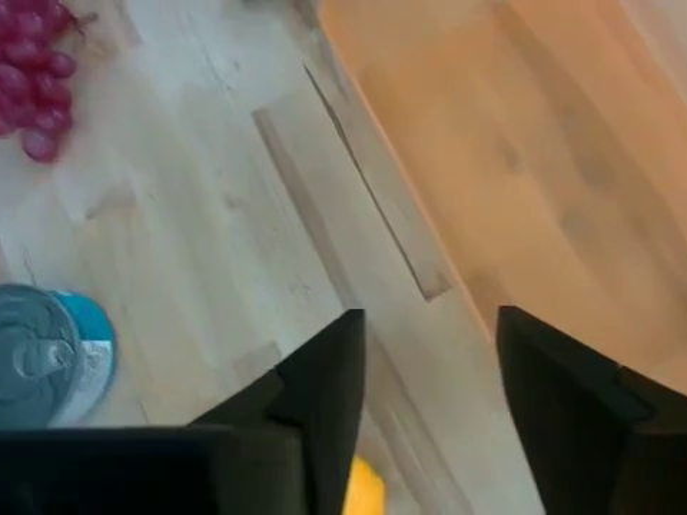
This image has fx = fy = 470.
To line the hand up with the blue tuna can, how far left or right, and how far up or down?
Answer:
left 20.9 centimeters / down 7.4 centimeters
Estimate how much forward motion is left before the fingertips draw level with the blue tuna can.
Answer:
12.1 centimeters
